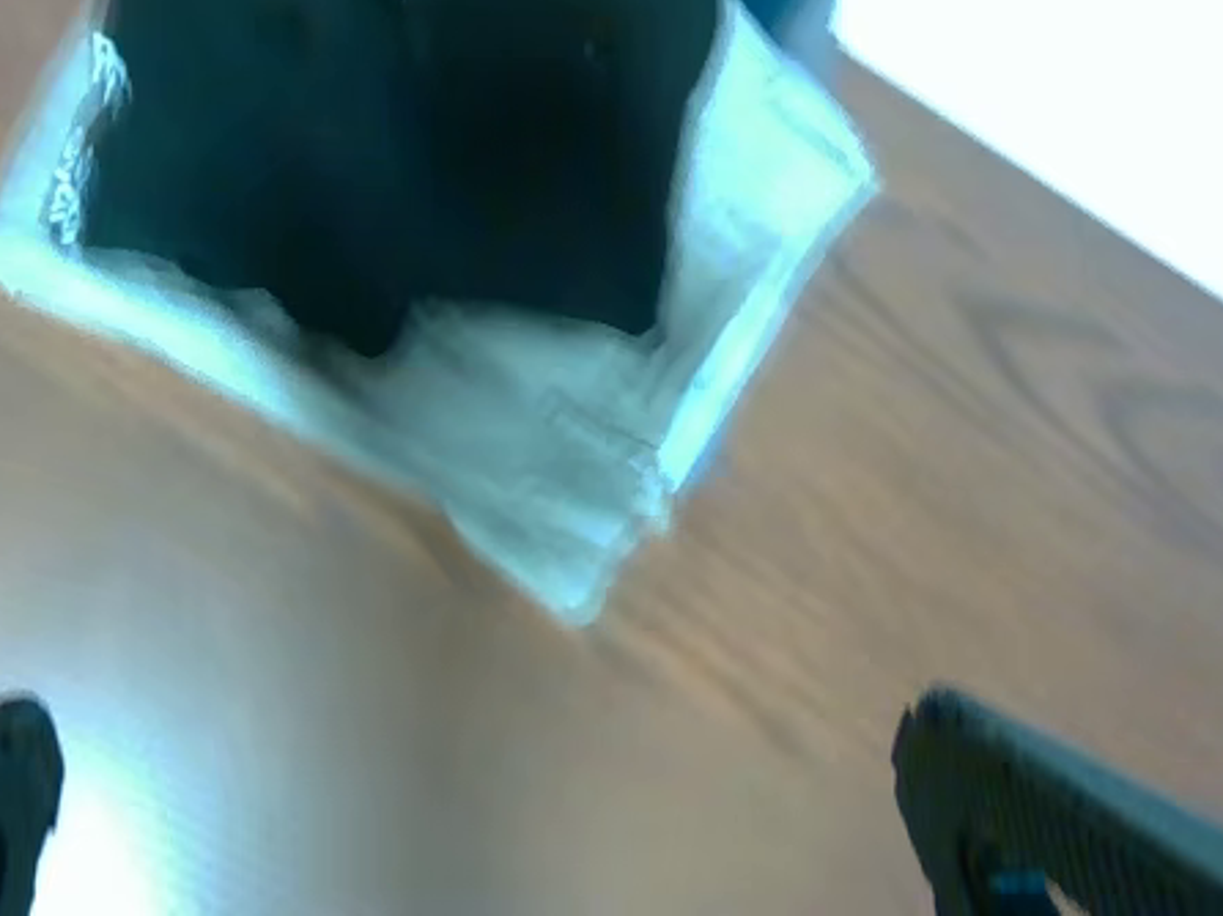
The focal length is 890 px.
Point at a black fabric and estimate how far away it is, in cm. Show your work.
Location: (393, 138)
Opposite edges: (97, 142), (678, 142)
Span in the image = 678 - 97 = 581 px
Actual span ≈ 19.8 cm
Distance = focal length · actual span / span in the image = 890 · 19.8 / 581 = 30.3 cm
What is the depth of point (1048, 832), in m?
0.072
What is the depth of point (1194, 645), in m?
0.478
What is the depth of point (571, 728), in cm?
37.8
